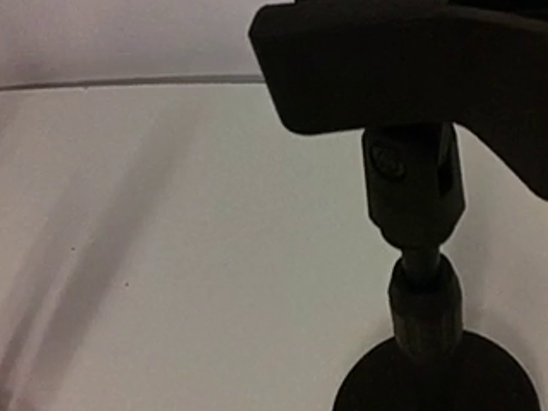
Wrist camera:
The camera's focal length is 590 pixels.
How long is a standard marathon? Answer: About 42.2 kilometres
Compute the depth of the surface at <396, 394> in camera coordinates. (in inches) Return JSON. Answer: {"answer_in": 11.5}
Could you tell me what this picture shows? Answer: It shows a dim, close view of a black stand with a chunky dark piece on top, in front of a plain pale surface.
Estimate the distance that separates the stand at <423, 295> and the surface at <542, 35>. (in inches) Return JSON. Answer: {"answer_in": 4.3}
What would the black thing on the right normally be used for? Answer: It is normally used to hold something up off a surface.
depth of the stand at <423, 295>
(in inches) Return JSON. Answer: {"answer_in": 7.0}
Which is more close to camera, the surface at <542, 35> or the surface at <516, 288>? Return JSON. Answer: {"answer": "surface at <542, 35>"}
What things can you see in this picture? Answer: There is a black stand with a rounded base, a bulky dark piece at its top, and a pale surface with soft shadows.
